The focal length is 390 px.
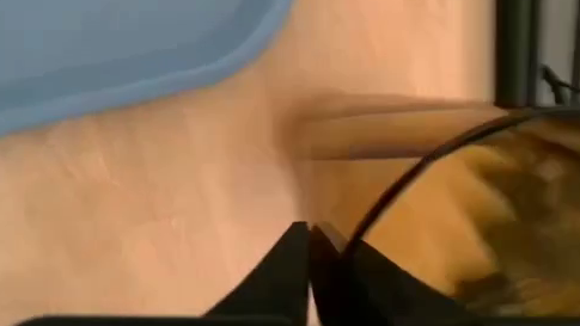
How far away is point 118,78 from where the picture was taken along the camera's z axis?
0.17 meters

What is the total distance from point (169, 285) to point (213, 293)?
28 mm

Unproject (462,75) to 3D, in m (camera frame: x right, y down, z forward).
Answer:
(0.109, -0.056, 0.252)

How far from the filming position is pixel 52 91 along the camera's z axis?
0.532ft

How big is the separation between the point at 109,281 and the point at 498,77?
272 mm

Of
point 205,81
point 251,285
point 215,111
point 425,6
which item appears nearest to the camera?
point 251,285

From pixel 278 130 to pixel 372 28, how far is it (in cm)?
7.9

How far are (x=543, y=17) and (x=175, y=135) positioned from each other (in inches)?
8.98

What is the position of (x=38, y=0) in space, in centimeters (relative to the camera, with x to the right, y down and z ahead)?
(-10.9, -7.1, 16.4)

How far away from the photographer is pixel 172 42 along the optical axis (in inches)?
7.34

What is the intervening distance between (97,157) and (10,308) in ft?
0.32

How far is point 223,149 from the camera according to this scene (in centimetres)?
21.3

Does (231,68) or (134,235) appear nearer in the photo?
(231,68)

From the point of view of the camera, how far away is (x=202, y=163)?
211mm

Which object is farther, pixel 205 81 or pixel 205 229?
pixel 205 229

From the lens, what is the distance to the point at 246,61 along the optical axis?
0.598 ft

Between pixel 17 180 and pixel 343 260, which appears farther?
pixel 17 180

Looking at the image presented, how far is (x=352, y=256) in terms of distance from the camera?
0.268 feet

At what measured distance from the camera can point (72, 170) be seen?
0.19 meters

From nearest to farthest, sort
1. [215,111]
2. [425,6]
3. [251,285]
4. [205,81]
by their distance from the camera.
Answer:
[251,285] < [205,81] < [215,111] < [425,6]

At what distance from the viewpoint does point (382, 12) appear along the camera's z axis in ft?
0.72

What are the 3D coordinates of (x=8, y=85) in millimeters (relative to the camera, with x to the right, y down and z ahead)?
(-124, -34, 165)

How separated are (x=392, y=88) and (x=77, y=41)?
6.76 inches
